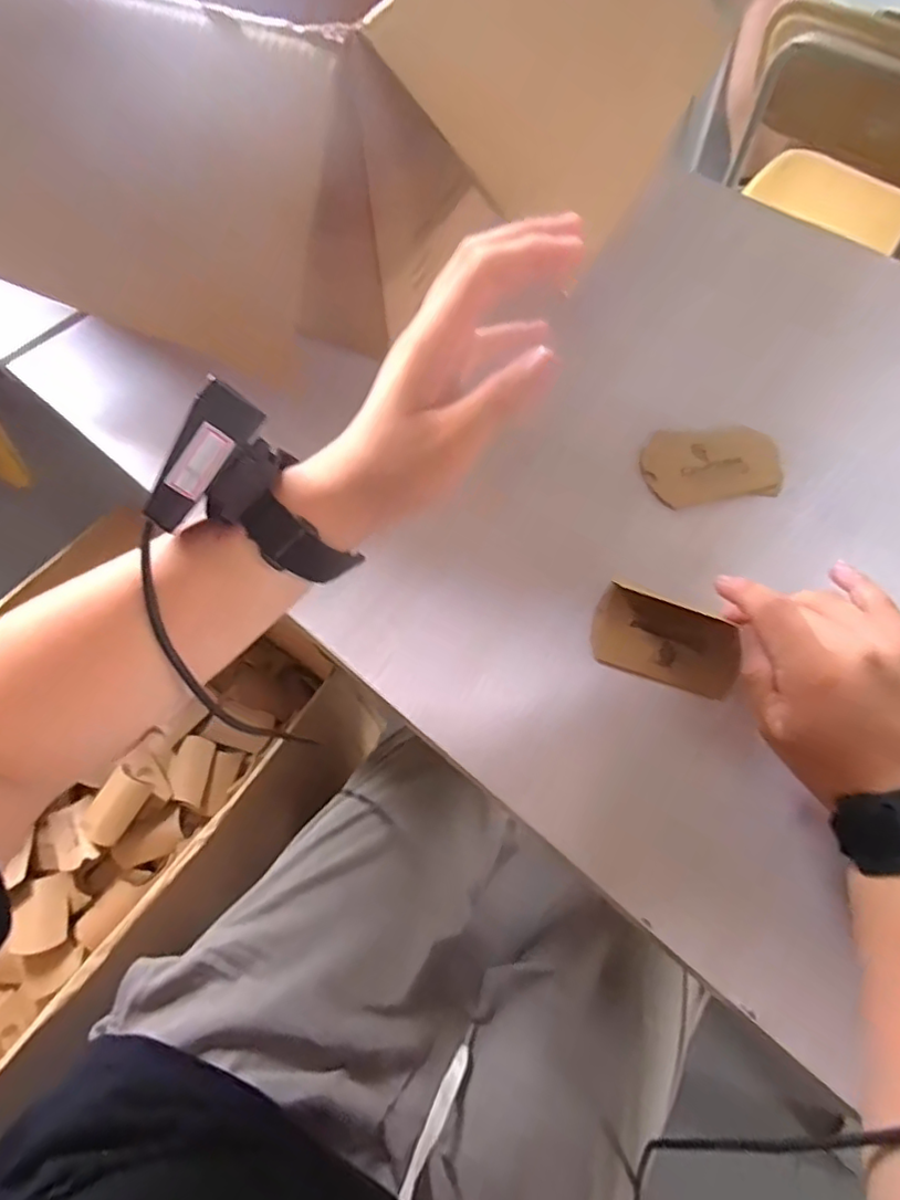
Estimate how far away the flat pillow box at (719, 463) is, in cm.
48.0
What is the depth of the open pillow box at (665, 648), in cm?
41.5
